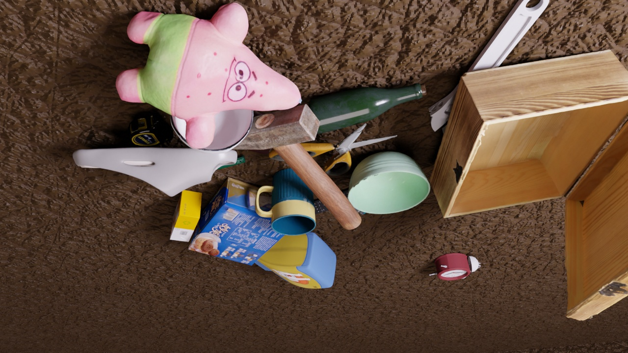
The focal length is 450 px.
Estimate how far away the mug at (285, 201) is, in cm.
86.0
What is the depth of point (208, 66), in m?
0.537
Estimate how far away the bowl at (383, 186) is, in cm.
83.7
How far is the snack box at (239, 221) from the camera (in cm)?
95.5
